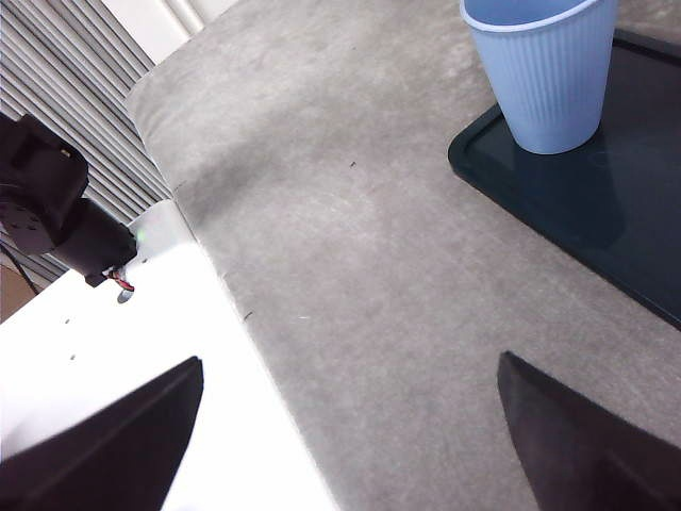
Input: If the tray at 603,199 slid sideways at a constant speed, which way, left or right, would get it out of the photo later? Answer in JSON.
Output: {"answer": "left"}
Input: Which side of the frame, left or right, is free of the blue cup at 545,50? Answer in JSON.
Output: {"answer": "left"}
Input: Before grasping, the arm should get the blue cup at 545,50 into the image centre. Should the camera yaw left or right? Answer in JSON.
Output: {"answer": "right"}
